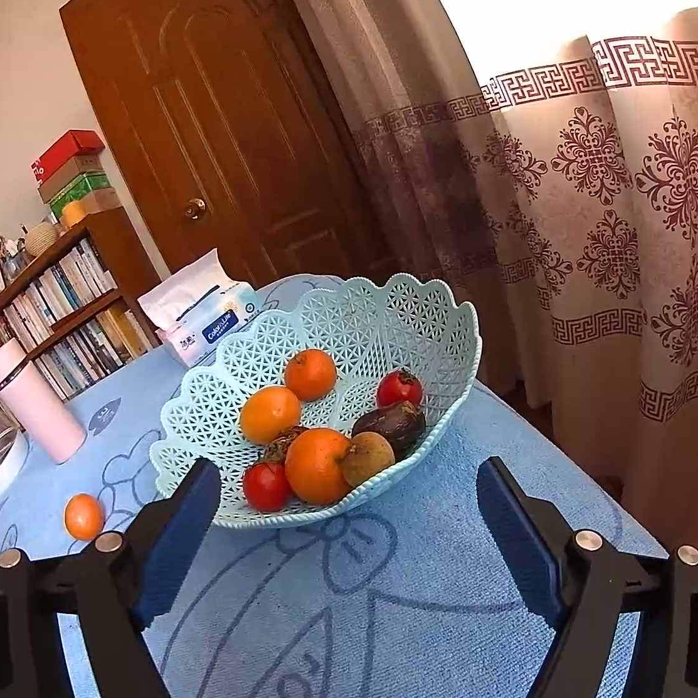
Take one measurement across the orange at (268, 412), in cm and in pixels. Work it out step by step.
Real span: about 4.5 cm
Edges: (241, 430), (296, 395)
Span in the image = sqrt((296 - 241)^2 + (430 - 395)^2) = 65 px
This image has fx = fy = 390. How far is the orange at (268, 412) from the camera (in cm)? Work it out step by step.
Distance from the camera = focal length * real span / span in the image = 390 * 4.5 / 65 = 27.0 cm
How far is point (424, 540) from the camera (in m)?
0.164
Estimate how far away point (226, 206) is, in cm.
120.4
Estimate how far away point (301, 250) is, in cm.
130.4
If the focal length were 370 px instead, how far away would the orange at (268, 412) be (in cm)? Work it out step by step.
Distance from the camera = focal length * real span / span in the image = 370 * 4.5 / 65 = 25.6 cm
